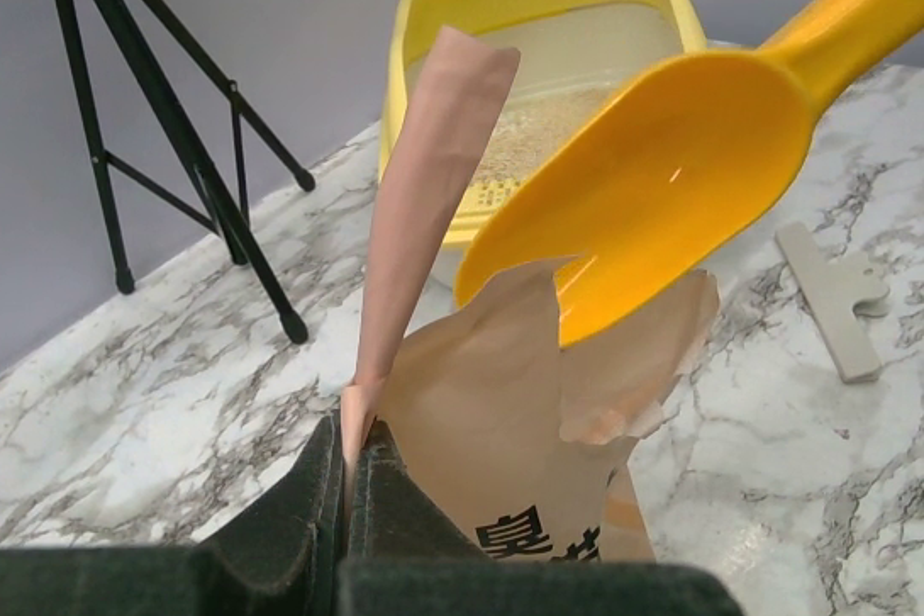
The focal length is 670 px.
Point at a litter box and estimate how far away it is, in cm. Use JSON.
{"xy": [597, 11], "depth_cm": 66.9}
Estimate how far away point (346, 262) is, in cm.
63.0
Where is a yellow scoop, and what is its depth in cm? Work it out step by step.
Pixel: (680, 163)
Endpoints: (651, 70), (763, 213)
Size in the image = √((763 − 651)² + (213 − 70)²) = 182 px
True size ≈ 5.6 cm
Distance from the camera = focal length × true size / size in the image = 670 × 5.6 / 182 = 20.6 cm
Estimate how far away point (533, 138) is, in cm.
68.2
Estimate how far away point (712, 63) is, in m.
0.184
